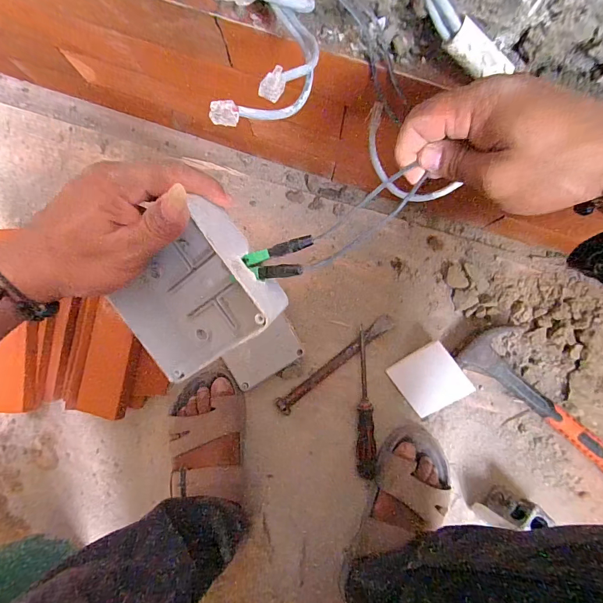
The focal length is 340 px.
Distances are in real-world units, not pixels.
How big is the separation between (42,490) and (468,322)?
66.7cm

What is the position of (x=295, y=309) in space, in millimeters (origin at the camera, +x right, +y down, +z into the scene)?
(-9, 12, 497)

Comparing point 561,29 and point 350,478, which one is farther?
point 350,478

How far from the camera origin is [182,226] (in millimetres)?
203

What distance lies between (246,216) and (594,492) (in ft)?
2.10

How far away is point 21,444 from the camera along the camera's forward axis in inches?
19.58

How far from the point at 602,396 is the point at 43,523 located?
82.7 centimetres

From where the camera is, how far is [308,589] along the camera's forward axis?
491 mm

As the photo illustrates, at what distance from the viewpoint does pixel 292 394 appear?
492mm

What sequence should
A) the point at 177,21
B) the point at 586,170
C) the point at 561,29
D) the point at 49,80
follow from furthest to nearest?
the point at 49,80, the point at 177,21, the point at 561,29, the point at 586,170

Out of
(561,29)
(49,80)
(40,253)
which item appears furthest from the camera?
(49,80)

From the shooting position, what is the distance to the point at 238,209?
503mm

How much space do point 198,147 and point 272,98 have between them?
1.274 feet

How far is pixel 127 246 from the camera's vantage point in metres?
0.20

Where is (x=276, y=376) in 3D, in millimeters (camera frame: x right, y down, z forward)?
(-36, 108, 493)

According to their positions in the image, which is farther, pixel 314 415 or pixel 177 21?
pixel 314 415

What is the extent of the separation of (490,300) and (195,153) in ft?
1.59

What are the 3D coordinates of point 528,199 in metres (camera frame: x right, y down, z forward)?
(0.128, -0.058, 0.192)

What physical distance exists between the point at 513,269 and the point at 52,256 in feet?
1.77

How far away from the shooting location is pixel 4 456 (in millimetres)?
496

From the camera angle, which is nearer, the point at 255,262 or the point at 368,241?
the point at 255,262

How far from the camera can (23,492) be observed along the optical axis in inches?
19.48

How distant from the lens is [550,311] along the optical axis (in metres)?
0.48
